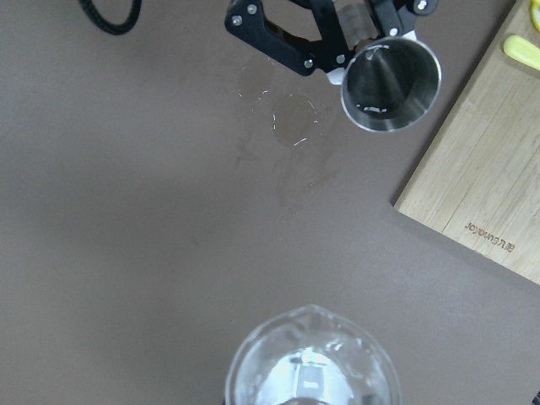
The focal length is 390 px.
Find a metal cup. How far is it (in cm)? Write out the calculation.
Pixel: (391, 84)
Edges: (391, 37), (391, 131)
Size in the image = 131 - 37 = 94 px
Real size ≈ 4.7 cm
Distance = focal length · real size / size in the image = 390 · 4.7 / 94 = 19.5 cm
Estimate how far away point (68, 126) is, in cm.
46.3
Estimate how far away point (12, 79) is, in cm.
45.0
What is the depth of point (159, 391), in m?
0.539
